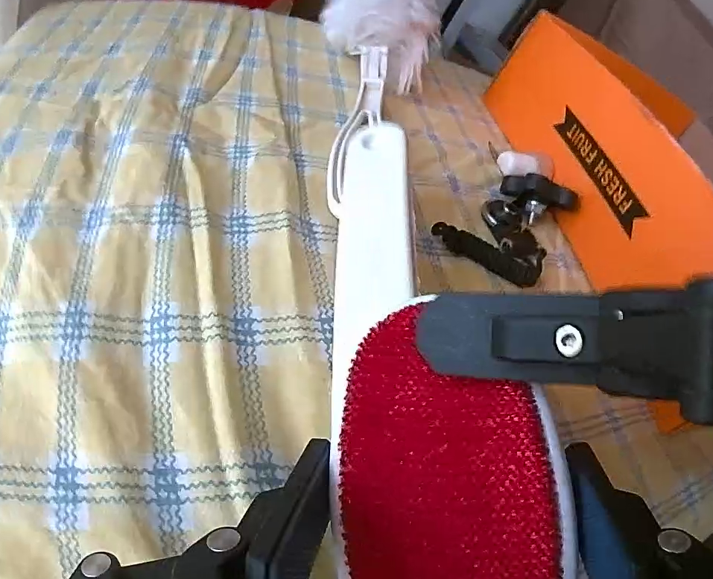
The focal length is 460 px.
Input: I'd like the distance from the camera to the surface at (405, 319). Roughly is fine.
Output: Around 11 cm.
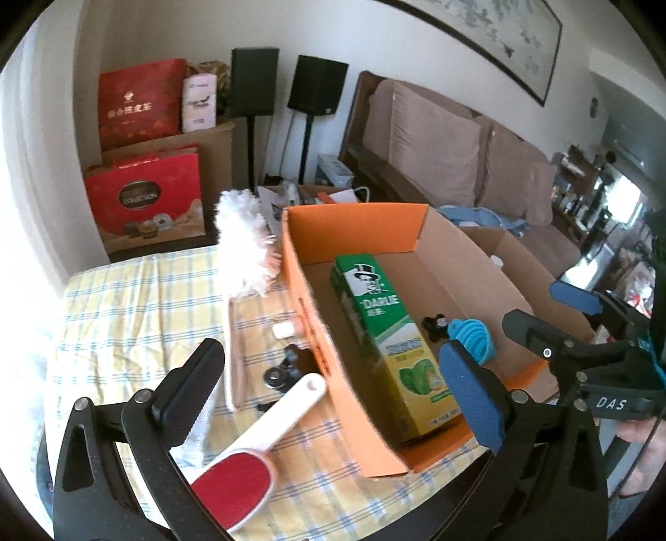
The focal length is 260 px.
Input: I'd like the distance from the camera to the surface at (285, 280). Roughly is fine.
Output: Around 34 cm.
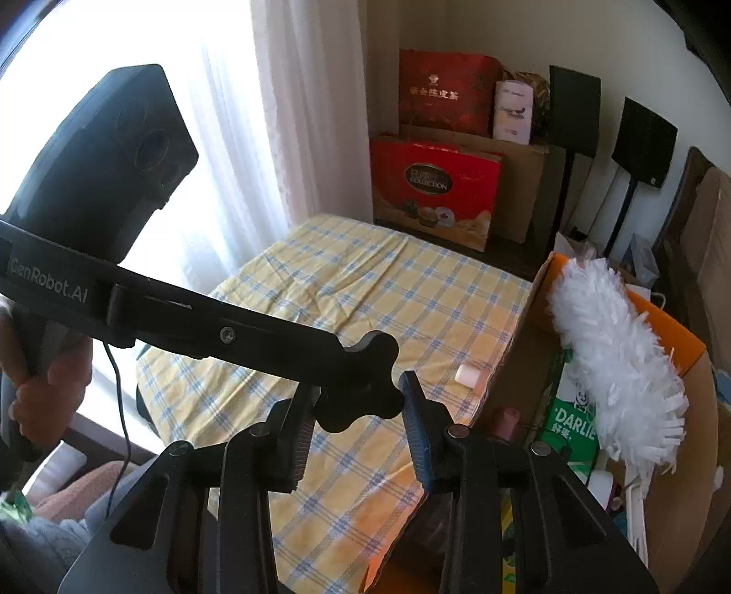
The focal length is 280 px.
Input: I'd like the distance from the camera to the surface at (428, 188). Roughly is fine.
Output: Around 60 cm.
